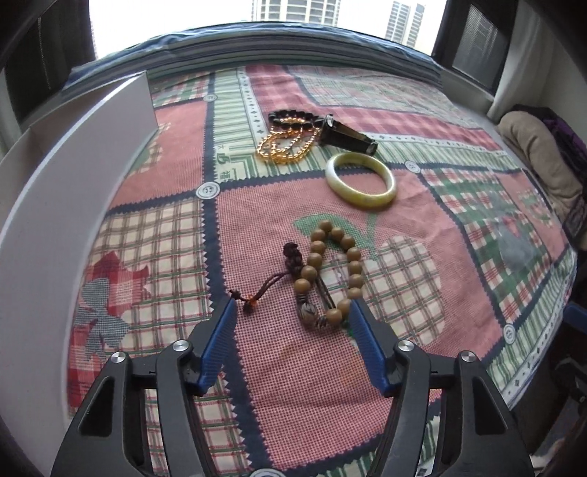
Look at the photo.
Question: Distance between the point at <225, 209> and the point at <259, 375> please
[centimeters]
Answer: 13.5

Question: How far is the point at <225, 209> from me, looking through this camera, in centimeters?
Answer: 19.0

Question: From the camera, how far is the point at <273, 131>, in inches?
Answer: 10.2

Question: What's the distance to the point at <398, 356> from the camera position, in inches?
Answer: 2.8

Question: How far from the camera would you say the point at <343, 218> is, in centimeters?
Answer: 19.5

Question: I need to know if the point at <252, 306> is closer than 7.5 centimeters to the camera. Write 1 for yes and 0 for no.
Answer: 0

